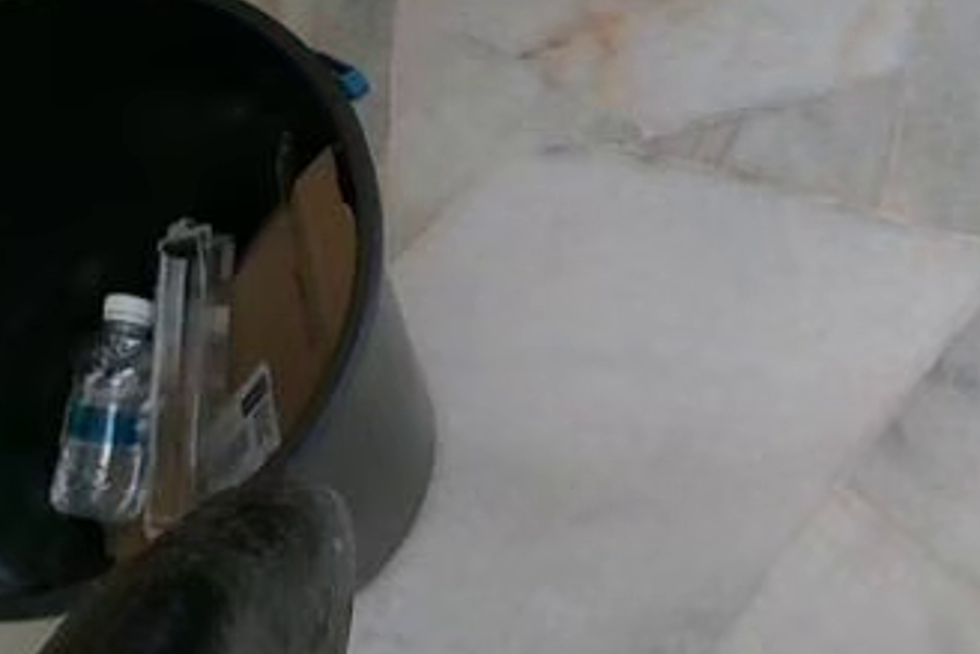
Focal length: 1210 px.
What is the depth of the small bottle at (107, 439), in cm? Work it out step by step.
Actual size ≈ 13.0 cm
Edges: (92, 517), (136, 298)
Size in pixels = √((136 - 92)² + (517 - 298)²) = 223 px
Depth = focal length · actual size / size in pixels = 1210 · 13.0 / 223 = 70.5 cm
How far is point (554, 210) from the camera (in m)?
0.78
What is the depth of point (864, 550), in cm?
69.2
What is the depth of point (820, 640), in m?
0.68
